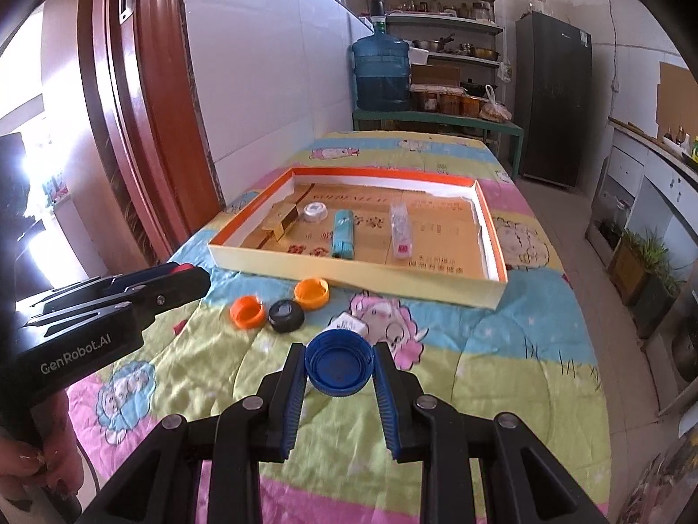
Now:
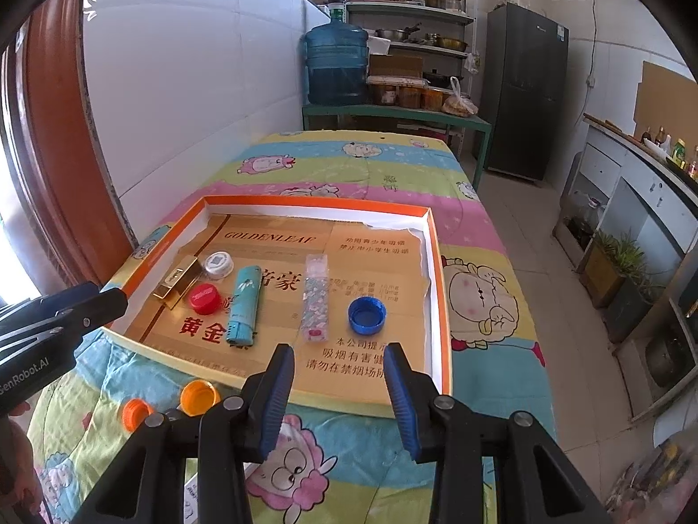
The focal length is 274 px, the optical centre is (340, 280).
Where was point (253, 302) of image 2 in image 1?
[351, 231]
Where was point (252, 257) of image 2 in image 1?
[342, 208]
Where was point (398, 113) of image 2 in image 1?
[439, 118]
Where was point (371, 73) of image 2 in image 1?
[414, 81]
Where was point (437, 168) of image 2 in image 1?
[478, 160]
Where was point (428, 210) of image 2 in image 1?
[475, 182]
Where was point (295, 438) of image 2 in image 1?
[394, 315]
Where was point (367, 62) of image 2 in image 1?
[409, 71]
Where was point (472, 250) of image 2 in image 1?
[509, 213]
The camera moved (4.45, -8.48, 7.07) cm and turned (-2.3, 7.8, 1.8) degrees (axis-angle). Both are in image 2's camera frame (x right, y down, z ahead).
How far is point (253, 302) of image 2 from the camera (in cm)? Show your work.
In image 1: (351, 231)
Lens distortion: small
With the camera's turn undone = (351, 231) rotated by (2.3, -7.8, -1.8) degrees = (312, 220)
Parallax in y = 220 − 302 = -82 px
Pixels from centre = 220 − 280 = -60 px
Depth = (focal length × move down − pixels from centre × move ahead) / parallax = (274 × (-8.48) − (-60) × 7.07) / (-82) = (-2323.52 − (-424.2)) / (-82) = -1899.32 / (-82) = 23.2 cm
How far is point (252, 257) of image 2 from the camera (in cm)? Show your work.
In image 1: (342, 208)
Lens distortion: small
With the camera's turn undone = (342, 208) rotated by (2.3, -7.8, -1.8) degrees = (302, 196)
Parallax in y = 196 − 257 = -61 px
Pixels from centre = 196 − 280 = -84 px
Depth = (focal length × move down − pixels from centre × move ahead) / parallax = (274 × (-8.48) − (-84) × 7.07) / (-61) = (-2323.52 − (-593.88)) / (-61) = -1729.64 / (-61) = 28.4 cm
